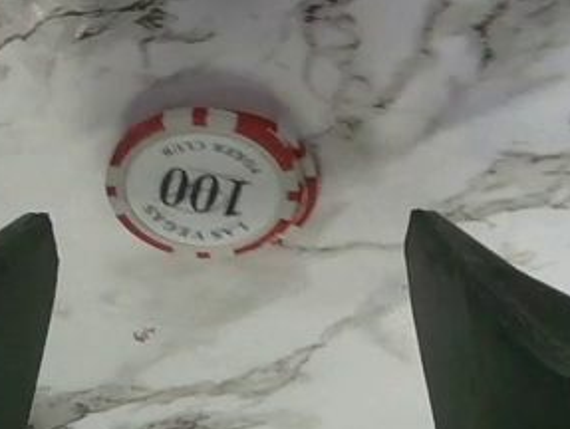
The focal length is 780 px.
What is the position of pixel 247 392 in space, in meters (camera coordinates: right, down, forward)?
(-0.011, 0.051, 0.231)

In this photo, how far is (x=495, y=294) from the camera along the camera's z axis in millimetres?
101

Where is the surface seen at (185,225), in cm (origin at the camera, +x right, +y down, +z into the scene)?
(-2.1, 0.2, 16.8)

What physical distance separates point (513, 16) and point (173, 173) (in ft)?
0.241

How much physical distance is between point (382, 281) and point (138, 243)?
6.1 cm

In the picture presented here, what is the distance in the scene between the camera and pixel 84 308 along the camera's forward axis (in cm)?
20.4

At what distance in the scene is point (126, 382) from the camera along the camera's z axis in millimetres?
227

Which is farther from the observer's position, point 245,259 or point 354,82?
point 245,259

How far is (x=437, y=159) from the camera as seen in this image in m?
0.170

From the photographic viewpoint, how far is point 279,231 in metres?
0.170

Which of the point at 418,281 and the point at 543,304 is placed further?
the point at 418,281

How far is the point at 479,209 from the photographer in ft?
0.592

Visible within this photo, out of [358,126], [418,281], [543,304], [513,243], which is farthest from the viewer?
[513,243]

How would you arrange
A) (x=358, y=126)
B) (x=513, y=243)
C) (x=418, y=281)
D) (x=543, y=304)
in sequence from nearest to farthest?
1. (x=543, y=304)
2. (x=418, y=281)
3. (x=358, y=126)
4. (x=513, y=243)

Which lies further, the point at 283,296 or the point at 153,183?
the point at 283,296

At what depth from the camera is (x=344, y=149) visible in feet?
0.549

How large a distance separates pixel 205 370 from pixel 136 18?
0.113 meters

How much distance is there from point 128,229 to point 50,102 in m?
0.039

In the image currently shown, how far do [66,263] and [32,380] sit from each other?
0.065 m

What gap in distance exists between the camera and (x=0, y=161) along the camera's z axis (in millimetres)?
168

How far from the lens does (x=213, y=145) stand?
0.155 meters

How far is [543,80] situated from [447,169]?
1.13 inches

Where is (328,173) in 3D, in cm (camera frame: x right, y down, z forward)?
(1.0, -0.9, 17.2)
